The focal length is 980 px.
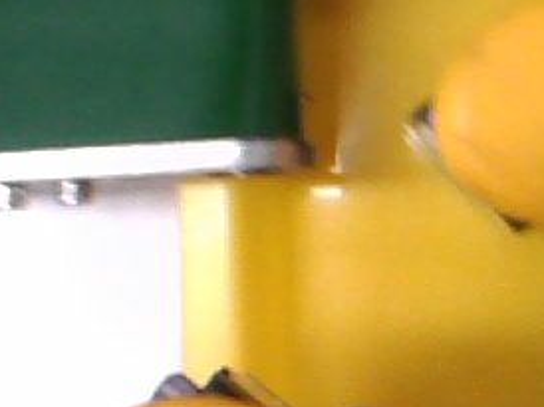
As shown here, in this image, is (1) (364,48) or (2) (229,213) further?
(1) (364,48)

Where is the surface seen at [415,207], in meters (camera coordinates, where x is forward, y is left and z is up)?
(0.241, -0.035, -0.001)

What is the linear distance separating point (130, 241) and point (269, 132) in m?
0.084

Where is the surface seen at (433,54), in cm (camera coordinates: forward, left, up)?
(24.2, -3.9, 3.6)

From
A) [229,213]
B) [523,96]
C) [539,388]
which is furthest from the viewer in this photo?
[539,388]

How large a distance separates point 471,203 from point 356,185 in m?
0.027

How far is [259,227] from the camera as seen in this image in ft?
0.739

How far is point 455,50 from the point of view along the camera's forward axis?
0.242 meters

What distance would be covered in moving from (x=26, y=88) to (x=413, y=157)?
3.96 inches

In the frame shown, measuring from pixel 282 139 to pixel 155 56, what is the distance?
2.8 cm

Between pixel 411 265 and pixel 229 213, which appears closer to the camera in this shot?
pixel 229 213

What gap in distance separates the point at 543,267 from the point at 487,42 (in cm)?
8.7

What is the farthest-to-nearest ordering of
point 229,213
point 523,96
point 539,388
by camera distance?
1. point 539,388
2. point 229,213
3. point 523,96

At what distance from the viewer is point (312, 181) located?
0.243 m

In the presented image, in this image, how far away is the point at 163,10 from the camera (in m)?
0.180

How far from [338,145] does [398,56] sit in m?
0.026

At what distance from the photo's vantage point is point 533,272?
0.238 m

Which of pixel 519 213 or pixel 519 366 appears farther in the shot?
pixel 519 366

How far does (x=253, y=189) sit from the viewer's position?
0.221 meters

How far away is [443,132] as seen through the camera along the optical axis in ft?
0.549

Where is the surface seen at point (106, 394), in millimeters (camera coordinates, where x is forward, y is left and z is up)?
(249, 43, -49)

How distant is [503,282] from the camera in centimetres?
23.9

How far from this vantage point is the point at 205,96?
17.8 centimetres
